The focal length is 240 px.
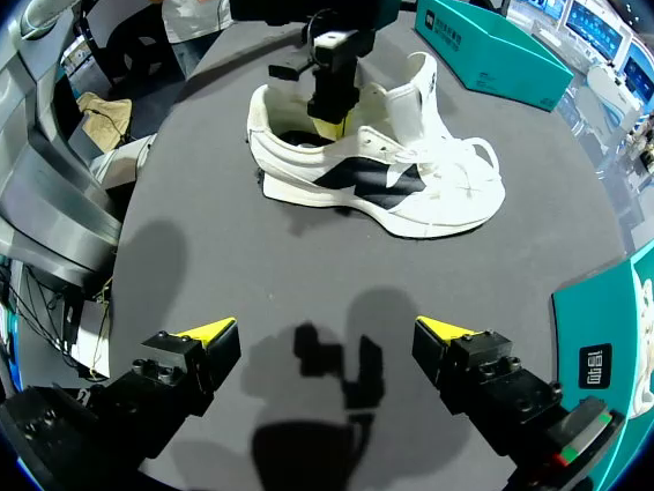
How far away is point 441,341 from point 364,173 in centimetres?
17.8

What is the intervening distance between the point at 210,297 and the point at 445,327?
235 millimetres

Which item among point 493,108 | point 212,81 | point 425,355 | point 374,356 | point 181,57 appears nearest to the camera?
point 425,355

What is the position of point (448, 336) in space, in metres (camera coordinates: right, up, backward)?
(0.050, -0.038, -0.087)

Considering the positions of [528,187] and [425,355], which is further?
[528,187]

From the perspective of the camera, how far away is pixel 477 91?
36.1cm

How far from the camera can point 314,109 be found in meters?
0.168

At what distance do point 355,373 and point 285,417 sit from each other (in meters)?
0.084

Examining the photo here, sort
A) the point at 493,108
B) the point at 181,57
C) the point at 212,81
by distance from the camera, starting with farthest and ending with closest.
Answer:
the point at 181,57 → the point at 212,81 → the point at 493,108

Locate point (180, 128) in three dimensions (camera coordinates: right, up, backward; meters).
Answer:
(-0.266, 0.209, -0.350)

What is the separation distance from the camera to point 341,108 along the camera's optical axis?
16.3cm

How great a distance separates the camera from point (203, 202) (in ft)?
0.949

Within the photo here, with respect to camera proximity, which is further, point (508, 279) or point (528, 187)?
point (528, 187)

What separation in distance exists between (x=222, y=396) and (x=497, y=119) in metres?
0.594

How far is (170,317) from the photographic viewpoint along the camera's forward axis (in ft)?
0.779

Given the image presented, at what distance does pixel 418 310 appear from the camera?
0.760 ft

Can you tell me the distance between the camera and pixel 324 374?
0.214 m

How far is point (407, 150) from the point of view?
0.687 ft

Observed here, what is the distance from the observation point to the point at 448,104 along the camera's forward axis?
0.342m

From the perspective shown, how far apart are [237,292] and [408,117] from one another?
240mm

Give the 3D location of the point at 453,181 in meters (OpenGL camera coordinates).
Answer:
(0.137, 0.068, -0.234)

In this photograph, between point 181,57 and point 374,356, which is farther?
point 181,57

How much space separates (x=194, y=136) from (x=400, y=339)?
41.7 cm
